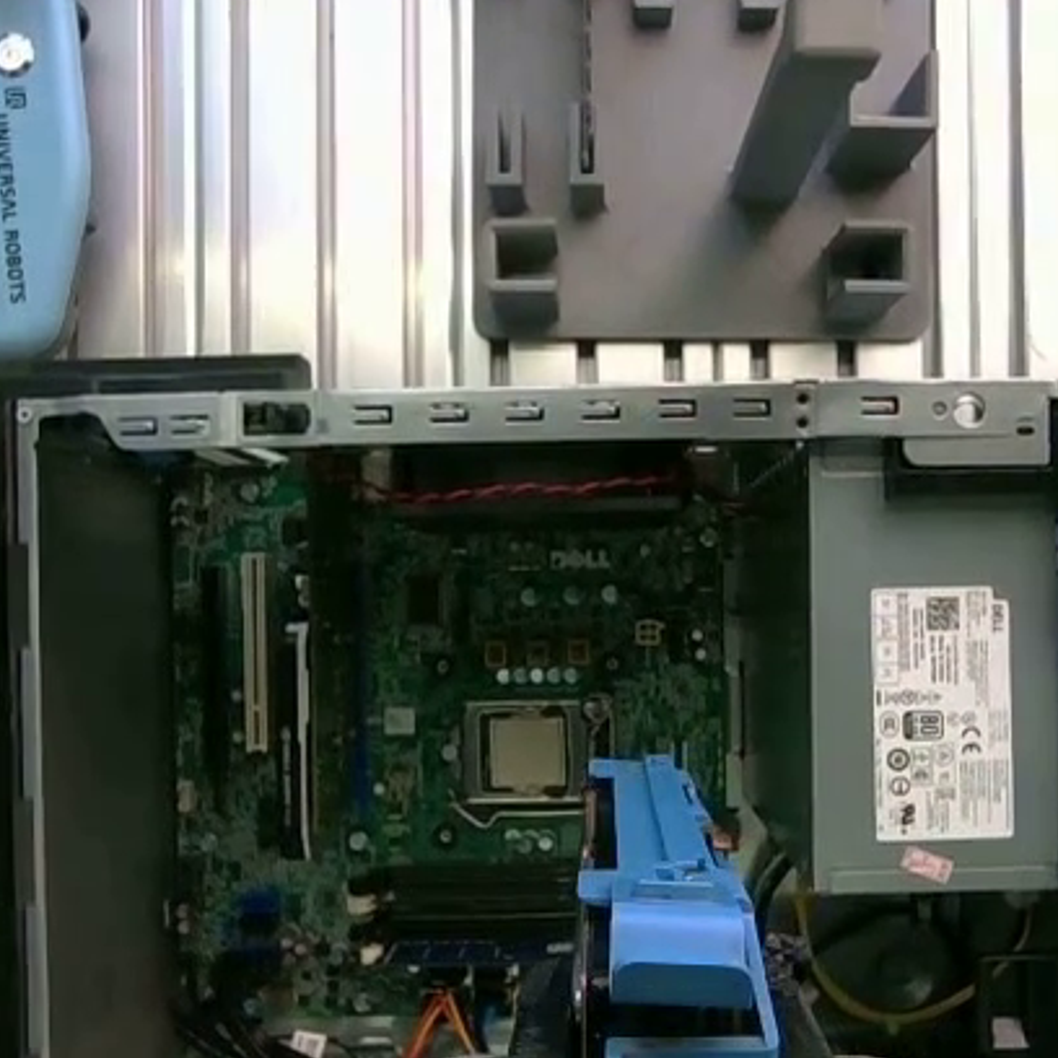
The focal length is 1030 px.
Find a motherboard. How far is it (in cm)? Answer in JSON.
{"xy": [405, 670], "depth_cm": 45.0}
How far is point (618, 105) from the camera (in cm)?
45.9
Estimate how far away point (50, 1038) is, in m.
0.302
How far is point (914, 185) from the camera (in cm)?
46.5
